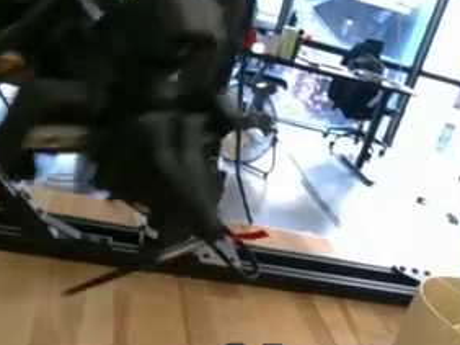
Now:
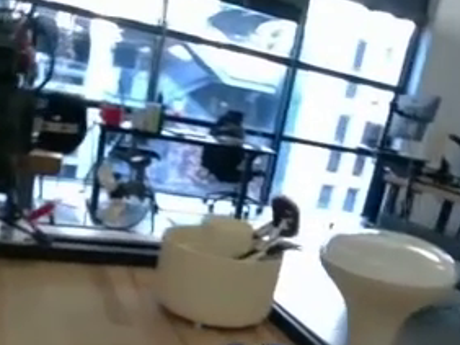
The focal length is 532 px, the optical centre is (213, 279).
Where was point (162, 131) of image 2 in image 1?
[295, 59]
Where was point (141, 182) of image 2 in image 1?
[265, 113]
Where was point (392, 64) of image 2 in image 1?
out of view
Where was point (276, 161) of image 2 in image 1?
[412, 100]
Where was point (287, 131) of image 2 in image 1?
[425, 65]
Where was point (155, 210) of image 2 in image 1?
[275, 143]
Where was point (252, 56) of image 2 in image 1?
out of view
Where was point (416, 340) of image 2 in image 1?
out of view
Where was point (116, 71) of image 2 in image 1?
out of view
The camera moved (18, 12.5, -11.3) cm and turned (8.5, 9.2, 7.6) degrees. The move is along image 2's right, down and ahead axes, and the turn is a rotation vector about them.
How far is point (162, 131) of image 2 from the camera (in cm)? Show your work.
Same point in image 1: (295, 59)
Lens distortion: small
Without the rotation = (295, 59) rotated by (-8.5, -9.2, -7.6) degrees = (184, 145)
Shift in x = 184 - 162 = 22 px
Pixels from centre = 184 - 213 = -29 px
Depth = (focal length · move right - pixels from centre · move ahead) / shift = (532 · 18 - (-29) · (-11.3)) / 22 = (9576 - 327.7) / 22 = 9248.3 / 22 = 420.4 cm
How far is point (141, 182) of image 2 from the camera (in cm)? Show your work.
Same point in image 1: (265, 113)
Lens distortion: small
Without the rotation = (265, 113) rotated by (-8.5, -9.2, -7.6) degrees = (163, 197)
Shift in x = 163 - 141 = 22 px
Pixels from centre = 163 - 213 = -50 px
Depth = (focal length · move right - pixels from centre · move ahead) / shift = (532 · 18 - (-50) · (-11.3)) / 22 = (9576 - 565) / 22 = 9011 / 22 = 409.6 cm
